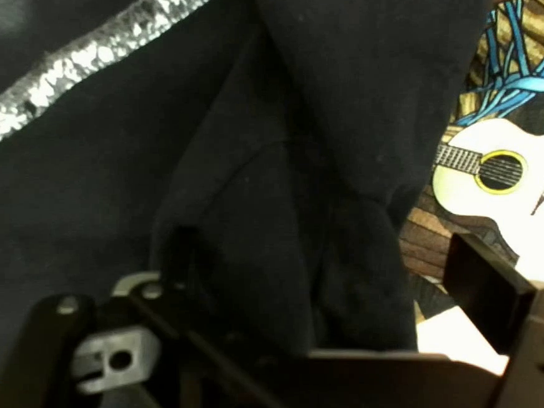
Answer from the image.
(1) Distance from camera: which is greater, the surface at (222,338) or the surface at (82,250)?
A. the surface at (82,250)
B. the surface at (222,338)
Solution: A. the surface at (82,250)
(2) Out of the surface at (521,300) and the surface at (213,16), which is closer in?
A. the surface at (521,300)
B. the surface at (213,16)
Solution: A. the surface at (521,300)
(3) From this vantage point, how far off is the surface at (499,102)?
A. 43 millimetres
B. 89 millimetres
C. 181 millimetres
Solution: C. 181 millimetres
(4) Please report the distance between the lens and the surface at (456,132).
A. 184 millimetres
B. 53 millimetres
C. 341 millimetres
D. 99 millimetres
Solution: A. 184 millimetres
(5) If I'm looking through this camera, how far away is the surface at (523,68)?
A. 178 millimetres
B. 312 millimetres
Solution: A. 178 millimetres
